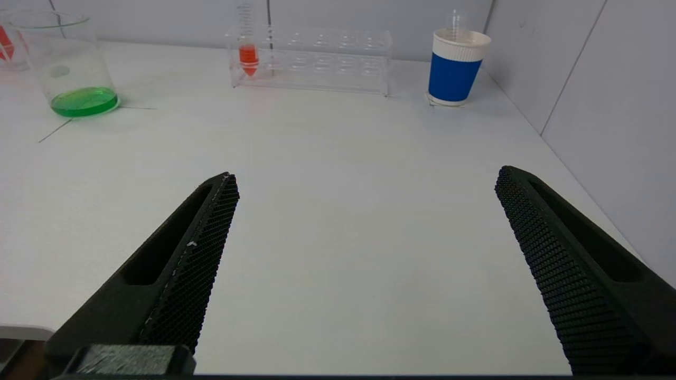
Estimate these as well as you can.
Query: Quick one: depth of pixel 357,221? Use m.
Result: 0.307
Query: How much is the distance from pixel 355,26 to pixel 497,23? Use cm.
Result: 24.8
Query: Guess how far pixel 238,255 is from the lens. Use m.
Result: 0.270
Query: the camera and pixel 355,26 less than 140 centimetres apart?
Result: Yes
